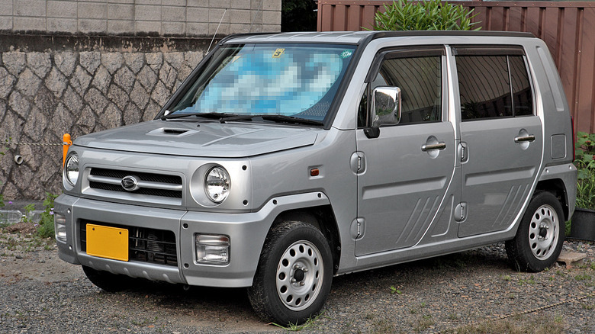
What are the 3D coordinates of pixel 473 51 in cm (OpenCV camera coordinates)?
(134, -88, 631)

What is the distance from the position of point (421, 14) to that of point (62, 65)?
13.9 ft

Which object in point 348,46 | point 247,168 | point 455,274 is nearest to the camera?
point 247,168

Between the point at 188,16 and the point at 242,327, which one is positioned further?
the point at 188,16

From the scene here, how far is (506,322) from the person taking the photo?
5.24 meters

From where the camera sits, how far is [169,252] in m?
4.91

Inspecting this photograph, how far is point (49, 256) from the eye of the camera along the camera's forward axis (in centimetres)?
718

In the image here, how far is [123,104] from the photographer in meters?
10.3

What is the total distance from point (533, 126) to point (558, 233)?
1010mm

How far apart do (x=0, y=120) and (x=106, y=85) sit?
1.36 m

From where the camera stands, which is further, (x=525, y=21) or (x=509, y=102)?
(x=525, y=21)

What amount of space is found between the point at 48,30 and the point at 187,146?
5487 mm

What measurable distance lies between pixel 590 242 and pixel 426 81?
10.1 feet

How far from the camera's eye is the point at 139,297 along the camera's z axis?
5.80 metres

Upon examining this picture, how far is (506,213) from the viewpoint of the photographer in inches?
254

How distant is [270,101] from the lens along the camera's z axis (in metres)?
5.62

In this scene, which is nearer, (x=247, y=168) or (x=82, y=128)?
(x=247, y=168)

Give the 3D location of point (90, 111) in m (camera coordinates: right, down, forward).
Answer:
(-2.50, -0.67, 9.99)

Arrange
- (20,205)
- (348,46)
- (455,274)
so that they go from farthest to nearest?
(20,205), (455,274), (348,46)

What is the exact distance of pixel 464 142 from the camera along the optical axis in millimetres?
6039

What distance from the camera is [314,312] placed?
17.2 ft

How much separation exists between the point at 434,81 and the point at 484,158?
2.33ft

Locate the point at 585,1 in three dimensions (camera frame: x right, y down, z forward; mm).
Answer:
(3249, -1863, 9328)
